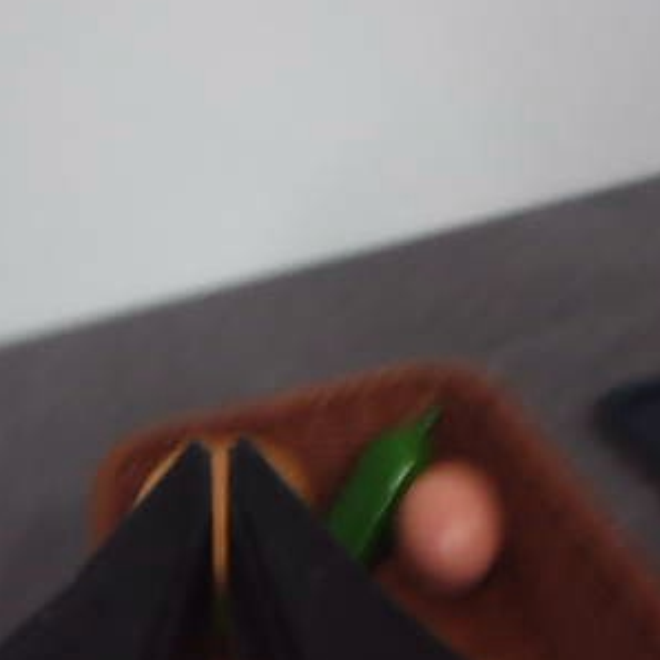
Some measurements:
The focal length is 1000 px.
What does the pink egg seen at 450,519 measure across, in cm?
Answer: about 4.3 cm
